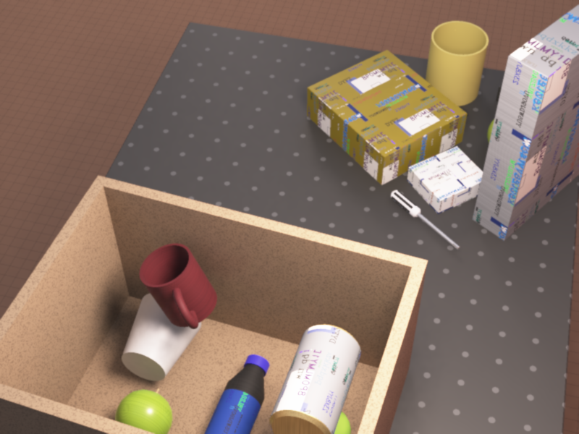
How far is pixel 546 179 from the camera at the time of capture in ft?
4.161

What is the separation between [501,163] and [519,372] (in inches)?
10.83

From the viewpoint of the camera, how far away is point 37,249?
208.1 centimetres

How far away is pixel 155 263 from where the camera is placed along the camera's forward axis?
3.533 ft

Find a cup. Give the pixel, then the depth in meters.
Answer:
(155,342), 1.087 meters

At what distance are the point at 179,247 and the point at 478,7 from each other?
188.3 centimetres

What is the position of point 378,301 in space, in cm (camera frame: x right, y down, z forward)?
(10.2, 9.7, 104.2)

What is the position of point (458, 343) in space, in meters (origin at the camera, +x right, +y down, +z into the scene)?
(0.220, 0.165, 1.171)

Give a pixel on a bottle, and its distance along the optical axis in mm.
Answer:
[240, 399], 1060 mm

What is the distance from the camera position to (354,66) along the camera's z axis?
144.9 cm

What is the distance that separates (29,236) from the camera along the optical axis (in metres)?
2.107

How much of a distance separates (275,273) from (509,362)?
1.086ft

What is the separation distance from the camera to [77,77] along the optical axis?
8.158ft

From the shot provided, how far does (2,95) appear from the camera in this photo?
2.439 m

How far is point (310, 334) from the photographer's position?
3.151 feet

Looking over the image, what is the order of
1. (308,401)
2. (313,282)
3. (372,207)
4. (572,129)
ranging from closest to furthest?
(308,401) → (313,282) → (572,129) → (372,207)

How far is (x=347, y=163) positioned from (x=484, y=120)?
245 mm

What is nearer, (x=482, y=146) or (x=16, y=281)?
(x=482, y=146)

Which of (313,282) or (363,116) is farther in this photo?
(363,116)
